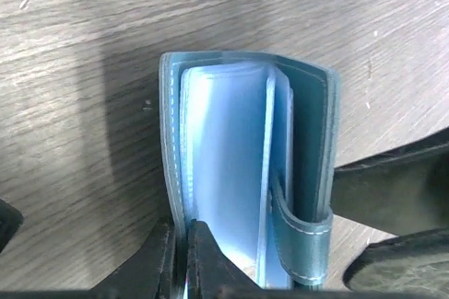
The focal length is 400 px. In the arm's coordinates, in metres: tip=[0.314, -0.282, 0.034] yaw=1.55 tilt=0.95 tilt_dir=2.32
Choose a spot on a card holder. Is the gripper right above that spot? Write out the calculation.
Card holder: pixel (247, 101)
Going straight down, the gripper lands at: (145, 212)
Gap right in the picture: about 0.020 m
Gap up in the picture: about 0.046 m
Picture right, in the arm's axes = (cos(yaw), sin(yaw)) = (cos(1.55), sin(1.55)) = (0.021, 1.000)
Picture up, in the arm's axes = (-sin(yaw), cos(yaw)) = (-1.000, 0.021)
Move = gap right * picture right + gap up * picture up = 0.020 * (0.021, 1.000) + 0.046 * (-1.000, 0.021) = (-0.046, 0.021) m
New position = tip + move = (0.314, -0.282) + (-0.046, 0.021) = (0.268, -0.261) m
Length of the move = sqrt((-0.046)^2 + 0.021^2) = 0.051 m
Lined up (within 0.02 m)? 0.051 >= 0.02, so no
